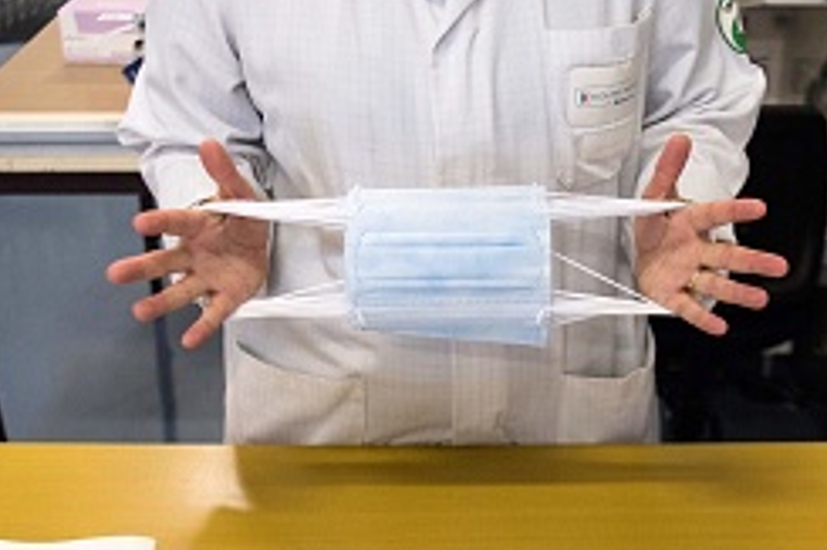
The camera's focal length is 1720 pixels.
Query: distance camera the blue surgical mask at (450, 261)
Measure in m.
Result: 1.173 meters
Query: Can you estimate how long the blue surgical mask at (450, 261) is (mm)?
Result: 323 millimeters
